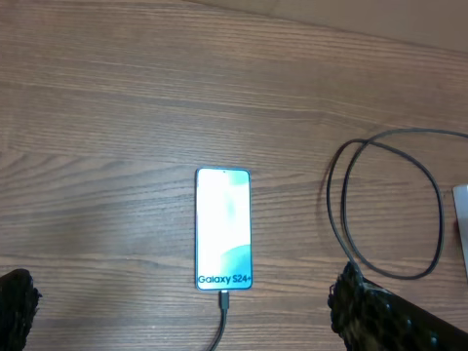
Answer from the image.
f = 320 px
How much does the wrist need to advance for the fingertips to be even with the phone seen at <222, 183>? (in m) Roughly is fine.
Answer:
About 0.31 meters along the axis.
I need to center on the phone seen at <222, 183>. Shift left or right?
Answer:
Right.
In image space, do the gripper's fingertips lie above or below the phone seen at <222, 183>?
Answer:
In the image, the gripper's fingertips are below the phone seen at <222, 183>.
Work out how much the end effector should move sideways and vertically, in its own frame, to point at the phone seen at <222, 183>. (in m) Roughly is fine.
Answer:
It's 0.04 meters to the right and 0.12 meters down in the gripper's frame.
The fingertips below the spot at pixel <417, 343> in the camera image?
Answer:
No.
